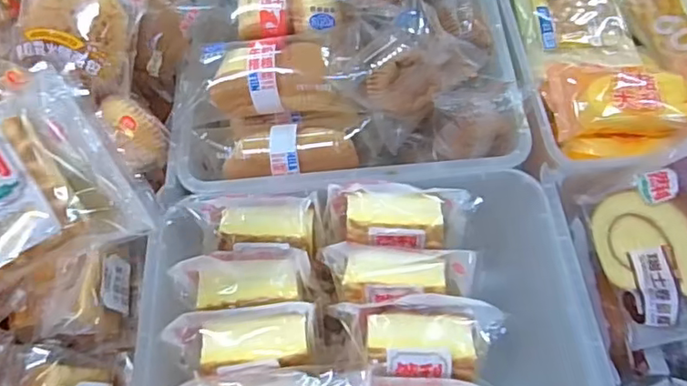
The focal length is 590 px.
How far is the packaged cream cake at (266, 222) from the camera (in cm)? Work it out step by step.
Edges: (203, 221), (317, 221)
Physical size ≈ 8.7 cm
Size in pixels = 317 − 203 = 114 px
Depth = focal length × physical size ÷ size in pixels = 590 × 8.7 ÷ 114 = 45.0 cm
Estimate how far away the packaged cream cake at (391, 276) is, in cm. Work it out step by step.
Edges: (326, 268), (475, 276)
Physical size ≈ 10.6 cm
Size in pixels = √((475 − 326)² + (276 − 268)²) = 149 px
Depth = focal length × physical size ÷ size in pixels = 590 × 10.6 ÷ 149 = 42.0 cm
